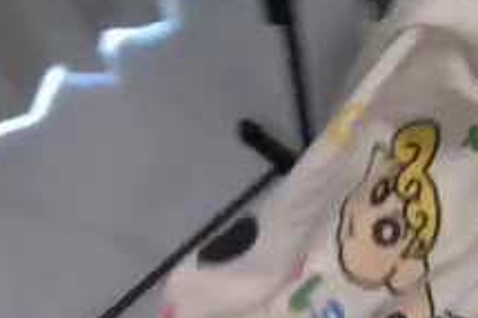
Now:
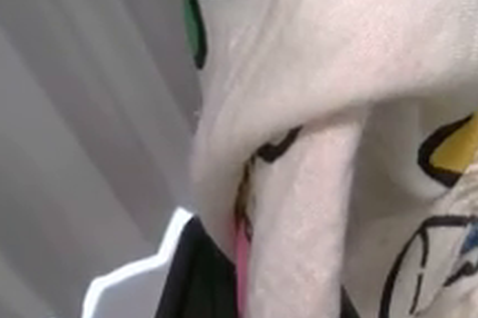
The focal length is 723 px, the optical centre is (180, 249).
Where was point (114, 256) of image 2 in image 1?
out of view
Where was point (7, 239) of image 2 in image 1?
out of view
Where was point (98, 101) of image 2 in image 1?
out of view
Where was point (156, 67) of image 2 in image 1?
out of view
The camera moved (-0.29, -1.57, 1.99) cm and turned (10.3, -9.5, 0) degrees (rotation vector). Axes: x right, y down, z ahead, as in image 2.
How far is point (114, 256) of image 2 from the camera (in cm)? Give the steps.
Same point in image 1: out of view, so can't triangulate
Estimated depth ≈ 158.8 cm
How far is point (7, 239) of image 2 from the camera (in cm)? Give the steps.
Same point in image 1: out of view, so can't triangulate
Estimated depth ≈ 139.2 cm
